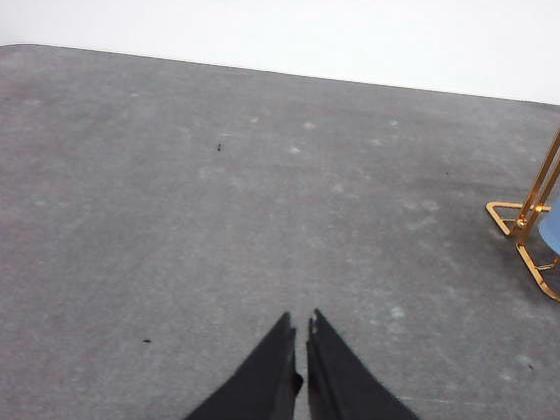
- how far away is point (x=288, y=193) from point (x=523, y=270)
Measure in centimeters. Round it. Write numbers in words.
- Twenty centimetres.
- What's the camera's distance to point (x=288, y=193)? Measure in centimeters. Round it. Write numbers in words.
- Forty centimetres.
- Check if point (x=558, y=237) is closer to camera than point (x=523, y=270).
- Yes.
- Depth estimate for point (x=411, y=210), please. Measure in centimeters. Round it. Write numbers in words.
- Thirty-nine centimetres.
- Of the two, point (x=148, y=315) and point (x=274, y=155), which is closest to the camera?
- Point (x=148, y=315).
- Estimate the camera's range to point (x=552, y=193). Measure in centimeters. Round it. Write numbers in words.
- Forty-four centimetres.
- How far is point (x=558, y=237) away from point (x=148, y=315)? Measure in centimeters. Round it. Write numbers in words.
- Twenty-six centimetres.
- I'd like to know the distance between point (x=552, y=193) and point (x=274, y=155). Measure in centimeters. Round it. Write numbers in words.
- Twenty-eight centimetres.
